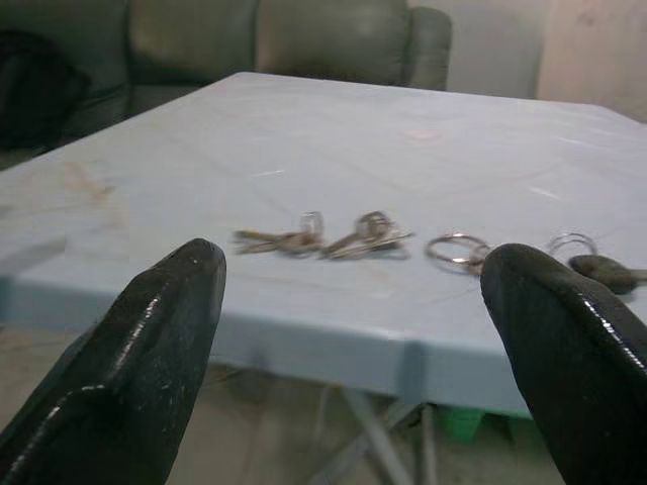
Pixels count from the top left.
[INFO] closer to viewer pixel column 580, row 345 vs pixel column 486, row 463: pixel column 580, row 345
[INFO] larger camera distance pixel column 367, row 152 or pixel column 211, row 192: pixel column 367, row 152
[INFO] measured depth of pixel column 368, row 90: 83.4 centimeters
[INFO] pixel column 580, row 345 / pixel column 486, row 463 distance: 102.0 centimeters
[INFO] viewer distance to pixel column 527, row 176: 43.6 centimeters
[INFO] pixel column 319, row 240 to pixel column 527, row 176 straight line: 27.4 centimeters
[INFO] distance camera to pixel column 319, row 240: 28.6 centimeters
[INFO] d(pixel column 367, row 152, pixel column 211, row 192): 20.3 centimeters
